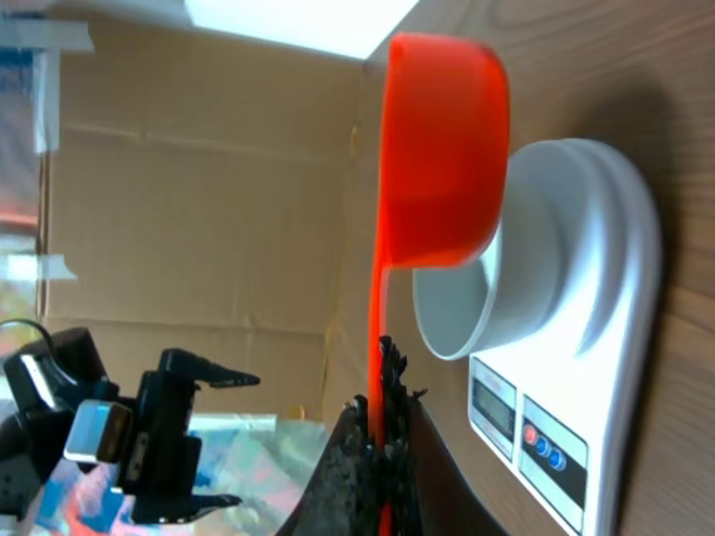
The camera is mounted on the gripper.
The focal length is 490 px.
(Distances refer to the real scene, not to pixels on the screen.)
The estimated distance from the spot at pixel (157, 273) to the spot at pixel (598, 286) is 961 millimeters.
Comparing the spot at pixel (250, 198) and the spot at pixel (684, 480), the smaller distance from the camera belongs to the spot at pixel (684, 480).
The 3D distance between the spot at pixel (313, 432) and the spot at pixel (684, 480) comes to 1018 millimeters.
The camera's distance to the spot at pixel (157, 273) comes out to 1028 millimeters.
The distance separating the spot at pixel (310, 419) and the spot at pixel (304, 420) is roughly 14 millimeters.
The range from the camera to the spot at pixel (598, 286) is 233 millimeters.
